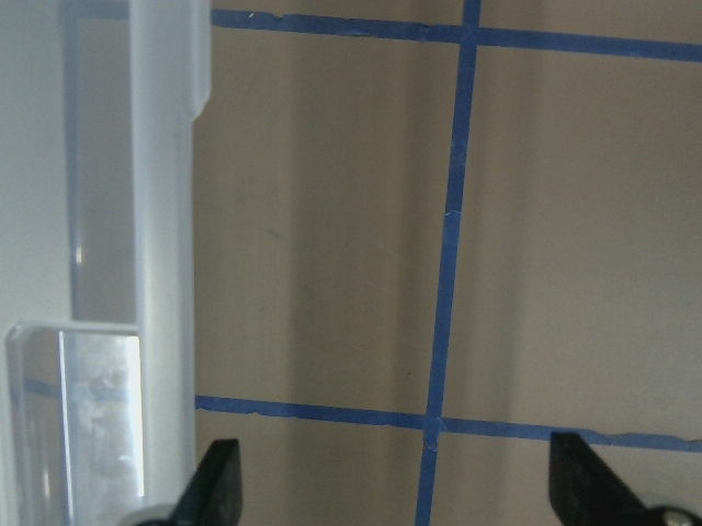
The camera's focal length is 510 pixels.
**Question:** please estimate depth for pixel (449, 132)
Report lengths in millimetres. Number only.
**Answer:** 306

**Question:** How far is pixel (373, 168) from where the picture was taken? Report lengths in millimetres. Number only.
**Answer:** 311

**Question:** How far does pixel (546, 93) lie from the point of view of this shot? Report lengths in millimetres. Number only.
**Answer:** 301

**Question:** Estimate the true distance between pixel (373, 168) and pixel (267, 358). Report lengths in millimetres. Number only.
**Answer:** 140

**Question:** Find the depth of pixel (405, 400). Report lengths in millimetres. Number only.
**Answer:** 332

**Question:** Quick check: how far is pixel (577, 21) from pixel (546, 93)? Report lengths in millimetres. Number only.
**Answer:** 44

